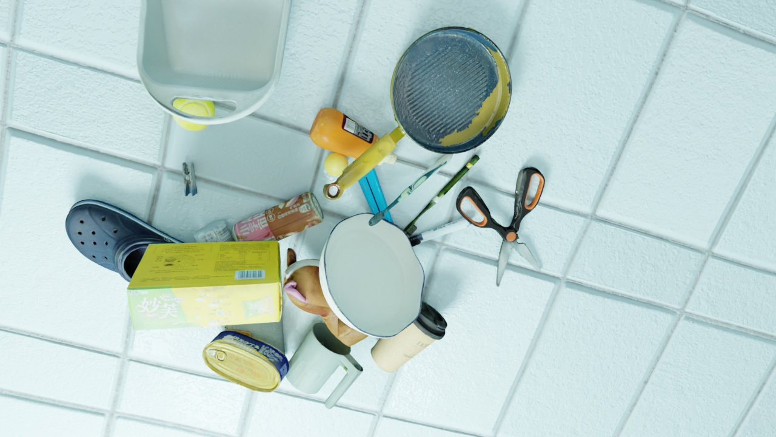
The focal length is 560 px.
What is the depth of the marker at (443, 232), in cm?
98.9
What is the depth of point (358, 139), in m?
0.88
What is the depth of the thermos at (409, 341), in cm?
101.4
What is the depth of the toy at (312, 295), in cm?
94.6
